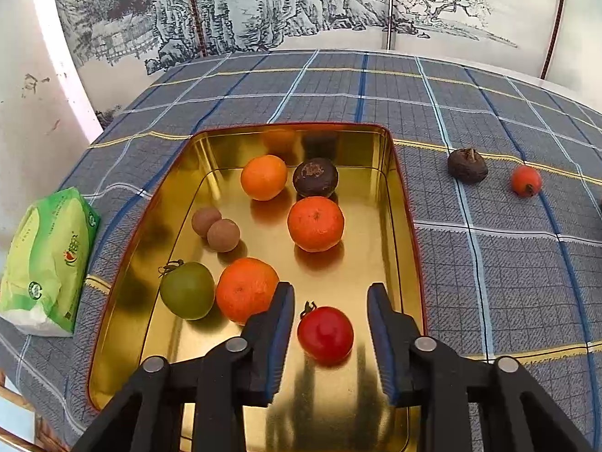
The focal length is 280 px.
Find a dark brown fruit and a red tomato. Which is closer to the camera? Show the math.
Dark brown fruit: pixel (316, 177), depth ≈ 22.3 cm
Red tomato: pixel (324, 328), depth ≈ 14.1 cm
Compare the depths: 14.1 < 22.3
Closer: red tomato
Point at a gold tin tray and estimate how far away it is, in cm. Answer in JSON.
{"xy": [329, 421], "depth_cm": 13.1}
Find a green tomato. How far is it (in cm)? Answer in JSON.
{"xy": [186, 285], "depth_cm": 15.3}
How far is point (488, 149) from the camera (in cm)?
28.8
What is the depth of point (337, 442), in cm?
12.2
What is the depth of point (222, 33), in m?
0.580
